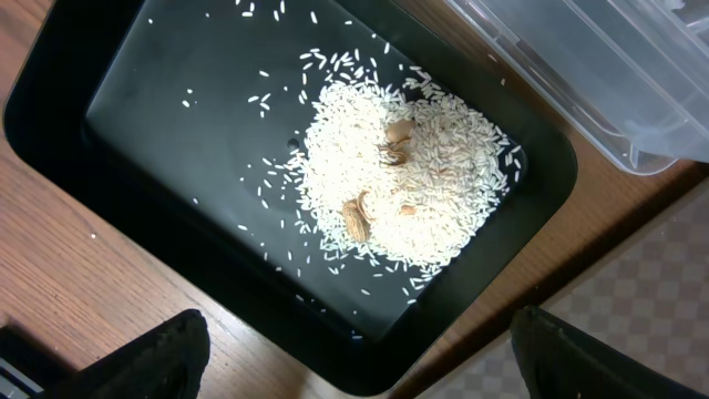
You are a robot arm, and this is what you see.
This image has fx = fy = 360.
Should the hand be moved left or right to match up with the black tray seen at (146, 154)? From what I can see, left.
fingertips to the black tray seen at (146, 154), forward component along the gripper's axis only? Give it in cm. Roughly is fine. Around 16 cm forward.
